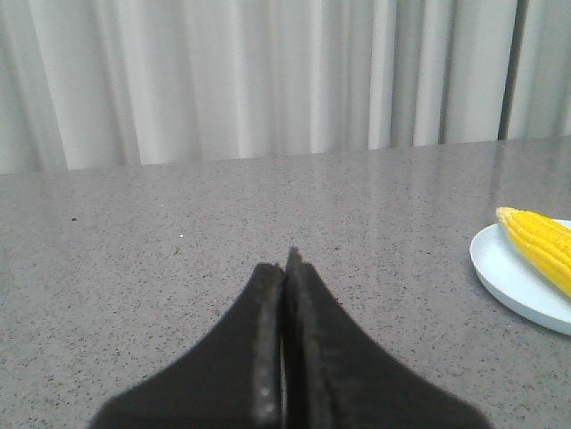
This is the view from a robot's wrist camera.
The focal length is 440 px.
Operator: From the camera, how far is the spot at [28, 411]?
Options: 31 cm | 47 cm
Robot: 31 cm
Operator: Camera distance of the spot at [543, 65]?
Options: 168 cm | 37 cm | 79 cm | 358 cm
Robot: 79 cm
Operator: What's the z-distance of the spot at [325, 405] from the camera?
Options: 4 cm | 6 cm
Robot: 6 cm
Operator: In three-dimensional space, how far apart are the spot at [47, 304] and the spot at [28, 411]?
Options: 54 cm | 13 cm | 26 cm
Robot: 13 cm
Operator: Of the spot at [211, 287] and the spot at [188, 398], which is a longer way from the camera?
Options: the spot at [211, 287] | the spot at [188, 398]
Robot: the spot at [211, 287]
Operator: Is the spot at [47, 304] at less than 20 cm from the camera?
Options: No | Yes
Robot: No
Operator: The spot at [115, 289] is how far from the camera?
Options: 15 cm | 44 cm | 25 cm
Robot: 44 cm
